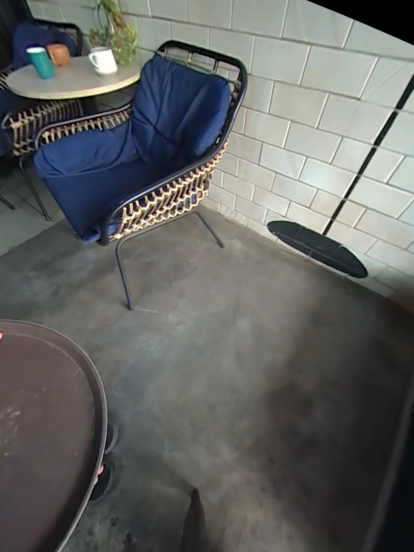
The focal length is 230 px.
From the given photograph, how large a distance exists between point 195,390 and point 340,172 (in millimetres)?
952

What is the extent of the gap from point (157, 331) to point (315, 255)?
830mm

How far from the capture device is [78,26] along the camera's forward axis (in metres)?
1.023

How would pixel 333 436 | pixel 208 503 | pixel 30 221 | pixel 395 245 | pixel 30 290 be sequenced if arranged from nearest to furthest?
1. pixel 208 503
2. pixel 333 436
3. pixel 395 245
4. pixel 30 290
5. pixel 30 221

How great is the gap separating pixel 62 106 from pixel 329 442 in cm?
175.9

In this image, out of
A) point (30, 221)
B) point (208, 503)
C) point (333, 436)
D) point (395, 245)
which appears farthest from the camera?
point (30, 221)

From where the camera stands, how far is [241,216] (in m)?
1.263

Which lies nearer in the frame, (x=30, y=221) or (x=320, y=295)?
(x=320, y=295)

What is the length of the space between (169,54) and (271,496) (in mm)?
1624

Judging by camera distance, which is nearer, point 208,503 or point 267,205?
point 208,503

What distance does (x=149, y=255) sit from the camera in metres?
1.213

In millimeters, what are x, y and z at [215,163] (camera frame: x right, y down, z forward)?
(30, -399, 804)

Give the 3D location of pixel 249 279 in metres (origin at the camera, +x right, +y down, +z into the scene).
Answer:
(0.208, 0.019, 1.109)

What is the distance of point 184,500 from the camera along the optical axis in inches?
26.36

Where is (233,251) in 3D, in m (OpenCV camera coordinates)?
(0.141, -0.128, 1.201)

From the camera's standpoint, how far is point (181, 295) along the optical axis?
106.6 centimetres

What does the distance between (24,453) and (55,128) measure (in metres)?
1.079

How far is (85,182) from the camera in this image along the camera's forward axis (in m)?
0.931

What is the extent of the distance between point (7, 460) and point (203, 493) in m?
0.617

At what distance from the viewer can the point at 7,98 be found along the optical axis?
4.021 ft

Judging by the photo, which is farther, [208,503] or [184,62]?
[184,62]

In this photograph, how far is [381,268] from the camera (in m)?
0.942

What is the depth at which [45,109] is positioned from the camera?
1.038 meters
